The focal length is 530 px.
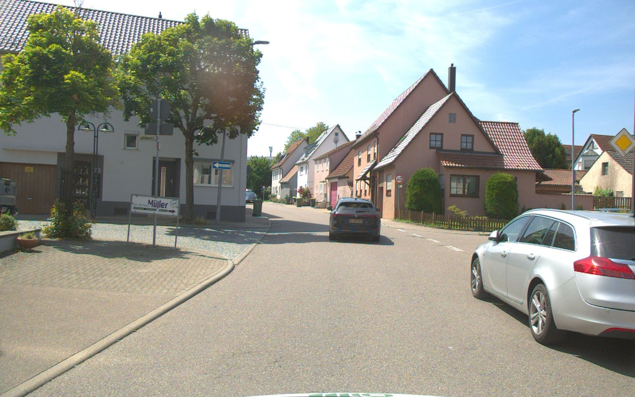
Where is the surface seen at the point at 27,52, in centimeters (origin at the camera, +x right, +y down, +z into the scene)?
(-687, -316, 1243)

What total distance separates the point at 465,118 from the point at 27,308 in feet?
105

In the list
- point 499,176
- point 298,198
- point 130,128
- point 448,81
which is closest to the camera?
point 130,128

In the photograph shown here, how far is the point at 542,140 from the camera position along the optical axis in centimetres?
4828

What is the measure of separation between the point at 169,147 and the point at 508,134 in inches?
925

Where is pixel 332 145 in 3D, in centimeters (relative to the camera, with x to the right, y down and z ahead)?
(139, -643, 7259)

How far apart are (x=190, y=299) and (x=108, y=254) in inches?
177

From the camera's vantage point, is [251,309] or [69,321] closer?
[69,321]

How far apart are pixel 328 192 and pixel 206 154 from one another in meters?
37.0

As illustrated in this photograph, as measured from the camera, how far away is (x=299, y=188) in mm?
71585

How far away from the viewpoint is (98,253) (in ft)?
38.0

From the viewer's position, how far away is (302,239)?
749 inches

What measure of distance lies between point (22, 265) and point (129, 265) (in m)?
1.88

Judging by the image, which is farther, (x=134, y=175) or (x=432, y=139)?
(x=432, y=139)

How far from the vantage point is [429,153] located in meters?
34.9

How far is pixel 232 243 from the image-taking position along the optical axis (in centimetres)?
1699

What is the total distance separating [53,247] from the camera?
11882 millimetres

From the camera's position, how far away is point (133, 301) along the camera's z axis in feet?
24.3

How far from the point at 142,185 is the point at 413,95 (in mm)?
22822

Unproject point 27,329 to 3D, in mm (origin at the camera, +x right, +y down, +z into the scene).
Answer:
(-3148, 1361, 5691)

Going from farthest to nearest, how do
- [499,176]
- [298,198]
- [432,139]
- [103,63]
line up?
[298,198] > [432,139] > [499,176] > [103,63]

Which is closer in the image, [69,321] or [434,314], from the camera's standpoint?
[69,321]

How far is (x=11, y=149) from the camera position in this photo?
22.5 meters
